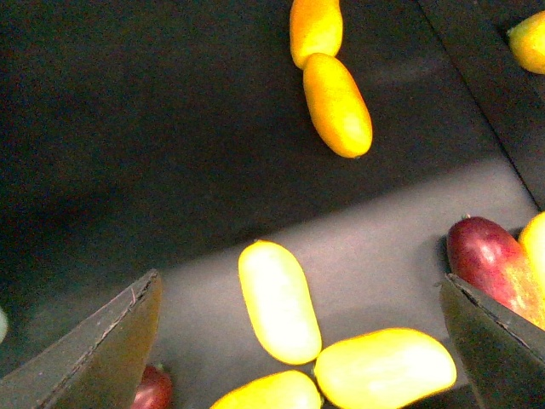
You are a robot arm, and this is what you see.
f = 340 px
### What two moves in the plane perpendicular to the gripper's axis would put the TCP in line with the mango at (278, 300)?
0.3 centimeters to the left and 14.7 centimeters down

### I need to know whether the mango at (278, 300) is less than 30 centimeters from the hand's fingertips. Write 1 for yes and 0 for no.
1

